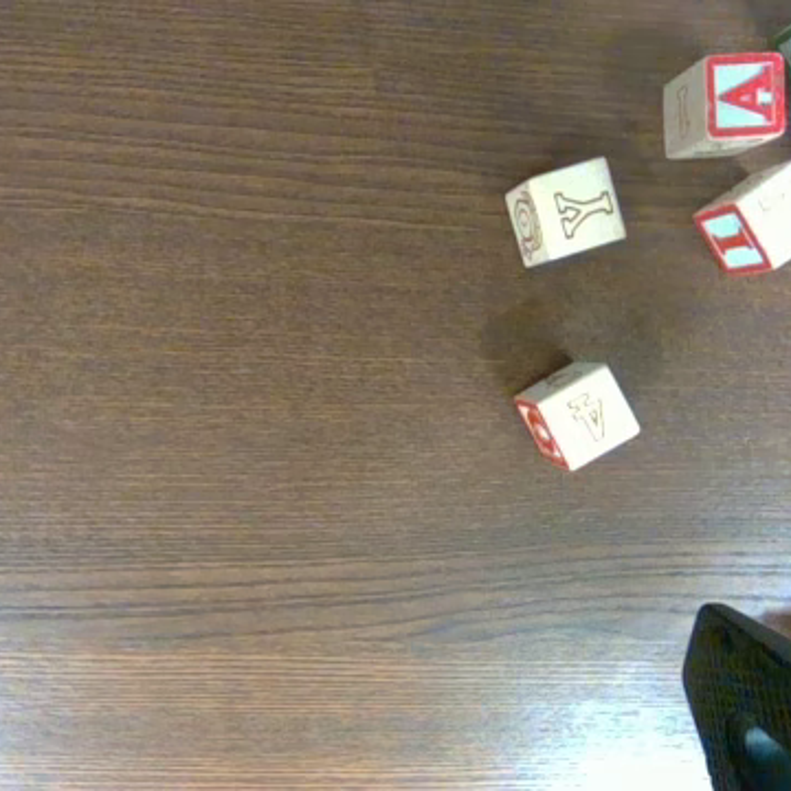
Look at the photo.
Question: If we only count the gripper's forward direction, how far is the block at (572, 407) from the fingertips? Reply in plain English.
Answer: The remaining forward travel before the fingers are even with the block at (572, 407) is 6.4 inches.

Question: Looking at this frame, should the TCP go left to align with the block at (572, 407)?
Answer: No

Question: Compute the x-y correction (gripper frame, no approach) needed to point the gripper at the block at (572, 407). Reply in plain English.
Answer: Aligning the claw with the block at (572, 407) in the gripper's own frame takes 3.4 inches right and 1.8 inches down.

